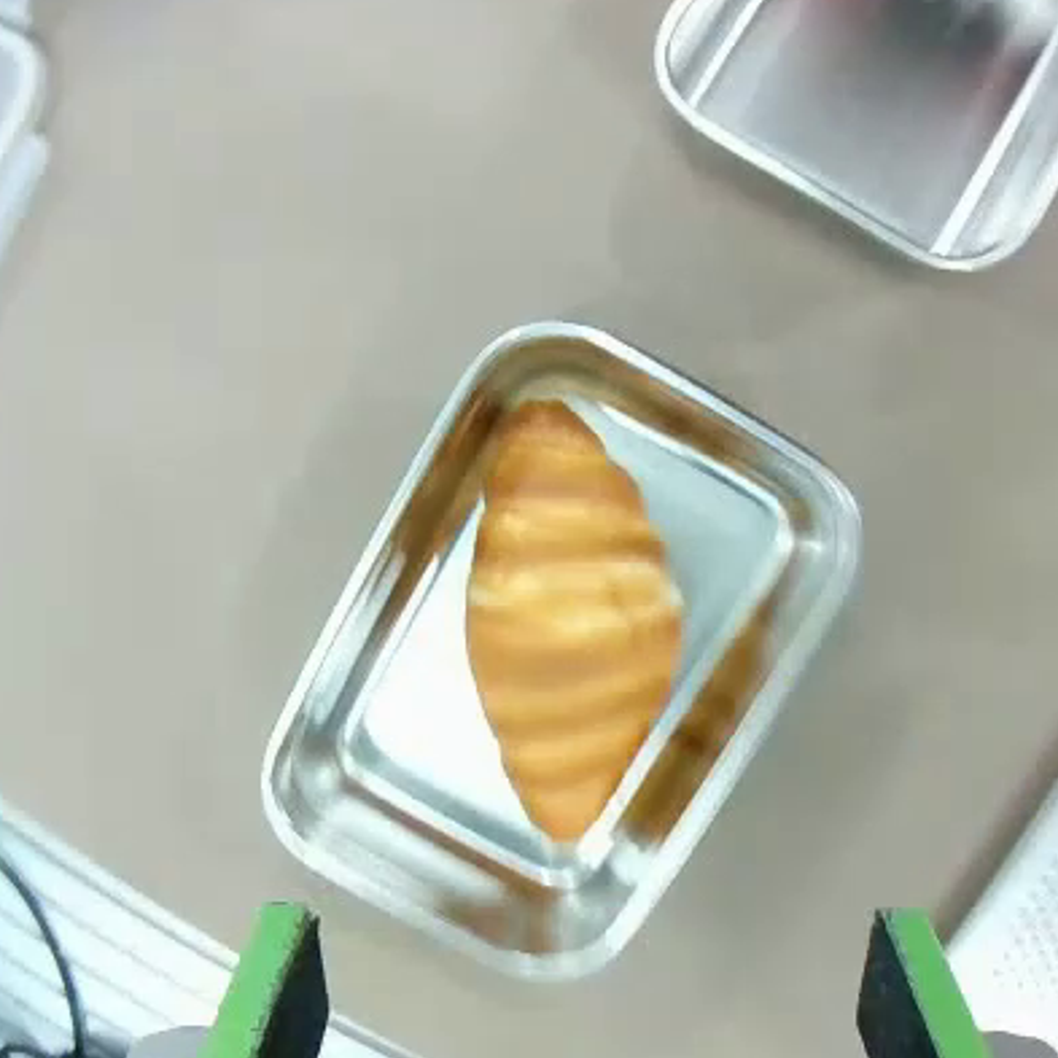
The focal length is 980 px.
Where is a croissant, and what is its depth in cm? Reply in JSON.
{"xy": [569, 617], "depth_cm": 29.2}
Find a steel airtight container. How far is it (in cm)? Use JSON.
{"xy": [362, 771], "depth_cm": 34.2}
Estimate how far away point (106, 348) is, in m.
0.32
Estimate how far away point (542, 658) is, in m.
0.29
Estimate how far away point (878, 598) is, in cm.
33.7
